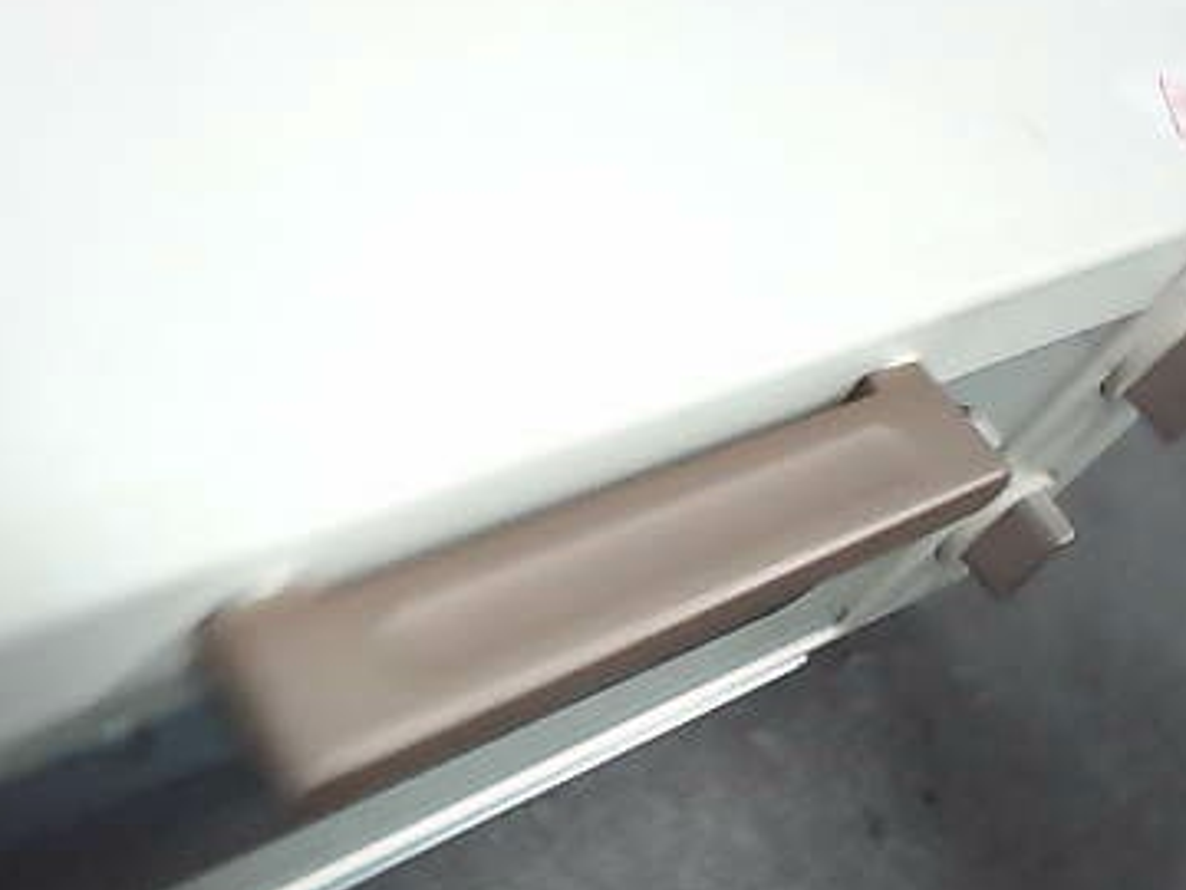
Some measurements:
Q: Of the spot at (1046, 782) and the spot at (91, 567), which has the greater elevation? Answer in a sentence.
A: The spot at (91, 567) is higher.
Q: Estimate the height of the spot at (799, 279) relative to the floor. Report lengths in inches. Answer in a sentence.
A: Its height is 8.1in.
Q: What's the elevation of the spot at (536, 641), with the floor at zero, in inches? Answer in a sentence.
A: It's 7.6in up.
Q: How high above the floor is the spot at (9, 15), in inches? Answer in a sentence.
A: Its height is 8.1in.
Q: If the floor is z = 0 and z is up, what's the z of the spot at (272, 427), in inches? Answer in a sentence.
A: Its height is 8.1in.
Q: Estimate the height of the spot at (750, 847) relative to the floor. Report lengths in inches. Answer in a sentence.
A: It's 0.0in up.
